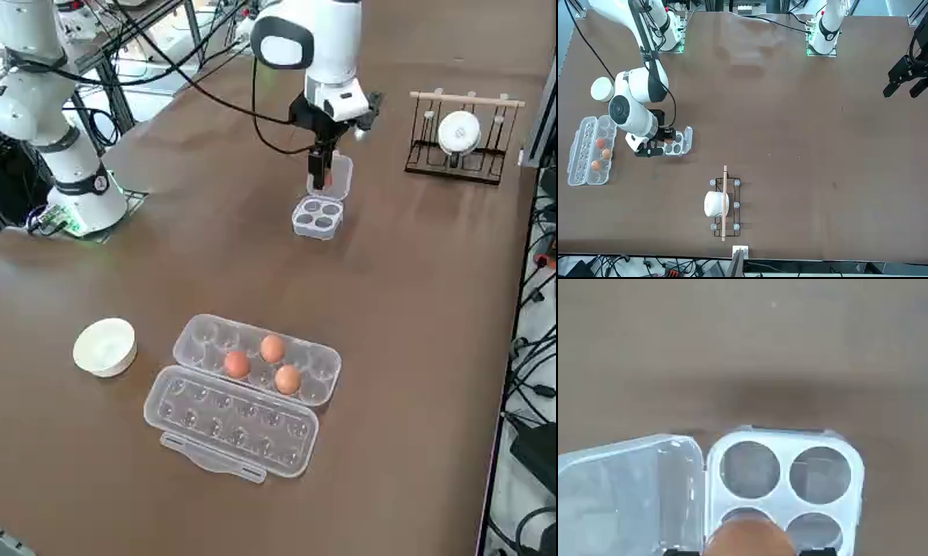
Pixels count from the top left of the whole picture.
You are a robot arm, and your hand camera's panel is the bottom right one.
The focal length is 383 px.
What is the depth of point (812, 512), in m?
0.258
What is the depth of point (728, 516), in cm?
26.1
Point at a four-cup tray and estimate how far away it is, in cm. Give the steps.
Position in the image: (787, 483)
Endpoints: (705, 477), (861, 504)
Span in pixels = √((861 − 705)² + (504 − 477)²) = 158 px
Real span ≈ 10.5 cm
Depth = focal length × real span ÷ span in pixels = 383 × 10.5 ÷ 158 = 25.5 cm
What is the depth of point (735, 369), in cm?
26.7
